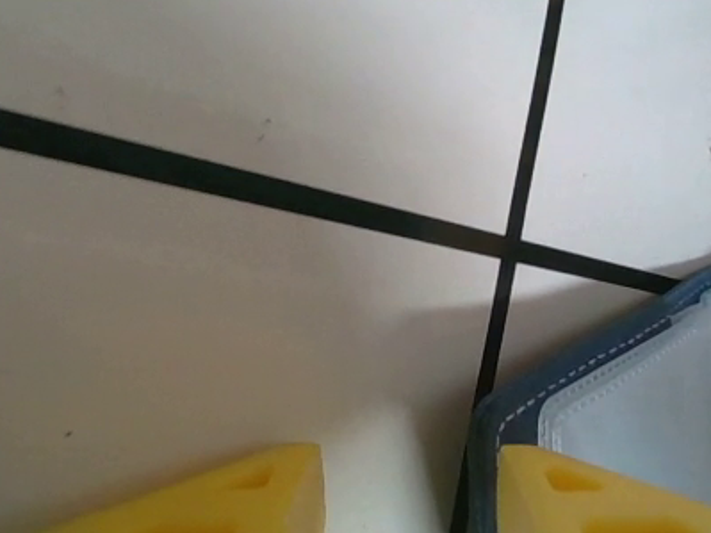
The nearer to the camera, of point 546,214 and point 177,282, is point 177,282.
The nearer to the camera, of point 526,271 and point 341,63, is point 341,63.
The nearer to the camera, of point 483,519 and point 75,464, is point 75,464.
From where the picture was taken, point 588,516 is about 2.8 inches away.
